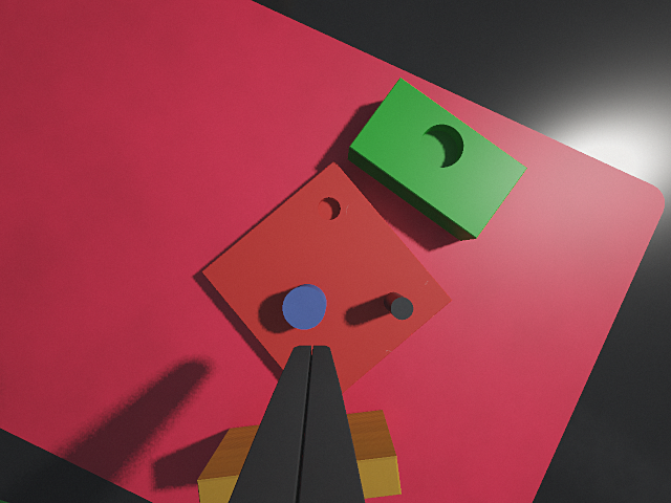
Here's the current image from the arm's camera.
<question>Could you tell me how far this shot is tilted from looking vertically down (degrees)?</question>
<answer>1</answer>
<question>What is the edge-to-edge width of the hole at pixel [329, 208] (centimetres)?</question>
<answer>1.3</answer>
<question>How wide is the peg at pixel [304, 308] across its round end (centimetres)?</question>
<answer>2.2</answer>
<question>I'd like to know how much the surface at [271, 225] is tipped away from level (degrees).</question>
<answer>0</answer>
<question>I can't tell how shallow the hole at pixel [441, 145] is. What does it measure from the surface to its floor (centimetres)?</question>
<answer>0.8</answer>
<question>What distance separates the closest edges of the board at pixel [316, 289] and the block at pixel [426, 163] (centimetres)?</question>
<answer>0.9</answer>
